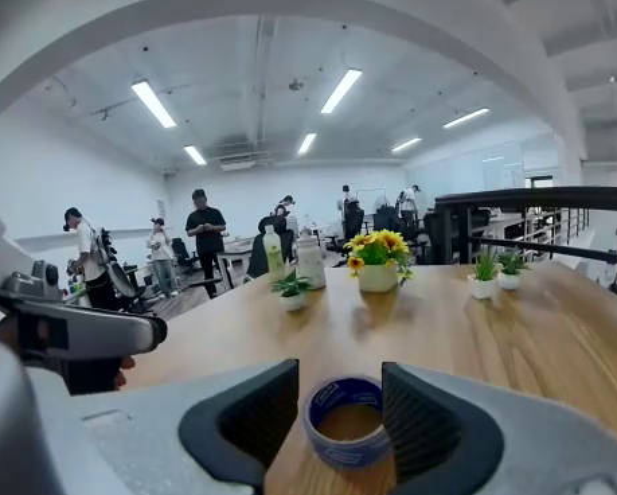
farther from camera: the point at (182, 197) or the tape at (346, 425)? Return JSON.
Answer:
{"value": "point at (182, 197)"}
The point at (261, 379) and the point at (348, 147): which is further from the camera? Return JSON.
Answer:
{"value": "point at (348, 147)"}
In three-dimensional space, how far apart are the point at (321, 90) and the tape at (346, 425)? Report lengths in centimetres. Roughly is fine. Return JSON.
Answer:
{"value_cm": 462}
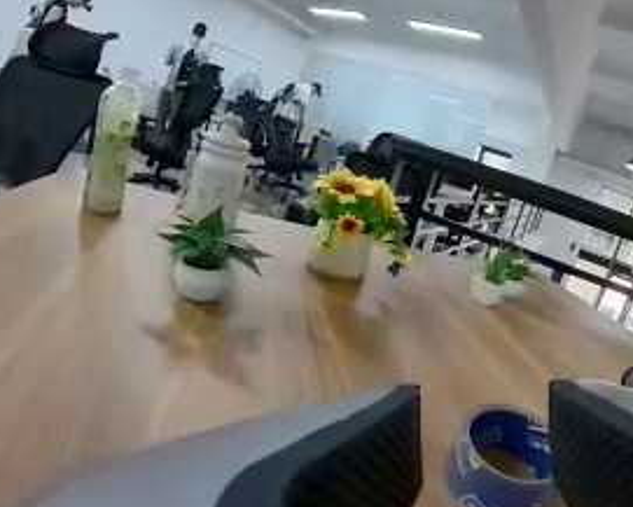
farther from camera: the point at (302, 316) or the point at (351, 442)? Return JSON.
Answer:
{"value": "point at (302, 316)"}
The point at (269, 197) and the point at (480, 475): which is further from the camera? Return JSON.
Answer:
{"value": "point at (269, 197)"}
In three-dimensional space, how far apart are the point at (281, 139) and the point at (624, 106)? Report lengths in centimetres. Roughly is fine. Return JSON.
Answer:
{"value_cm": 507}
